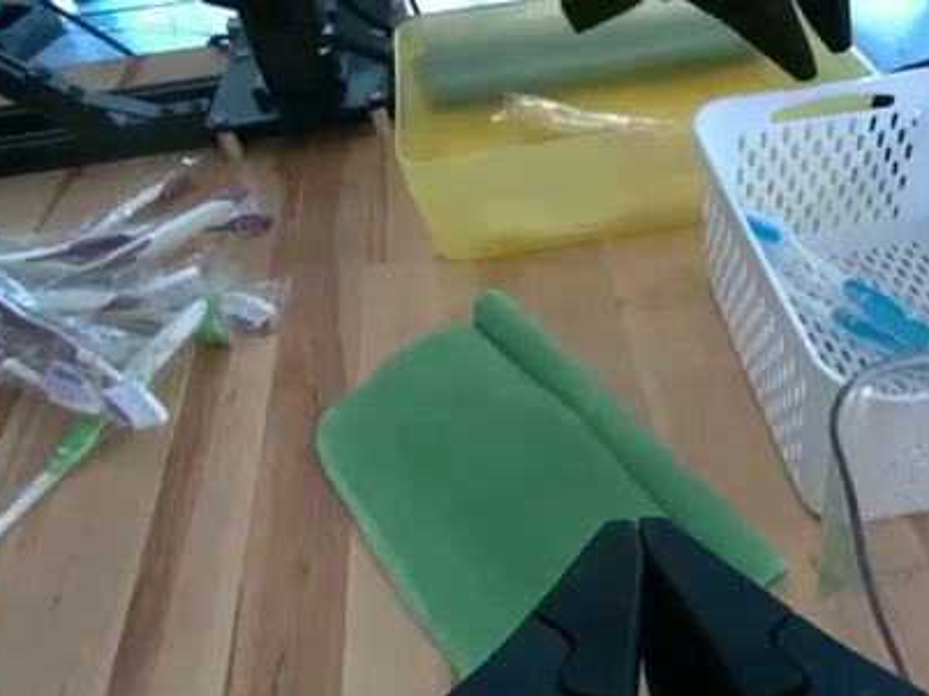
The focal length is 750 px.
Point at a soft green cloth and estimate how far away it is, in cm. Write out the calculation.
Location: (486, 454)
Edge pixels: (408, 600), (642, 426)
Size in the image = √((642 − 408)² + (600 − 426)²) = 292 px
Real size ≈ 11.5 cm
Distance from the camera = focal length × real size ÷ size in the image = 750 × 11.5 ÷ 292 = 29.5 cm
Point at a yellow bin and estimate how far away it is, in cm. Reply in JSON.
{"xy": [511, 193], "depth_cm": 38.7}
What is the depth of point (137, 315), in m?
0.375
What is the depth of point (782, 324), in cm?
26.0
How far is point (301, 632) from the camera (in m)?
0.279
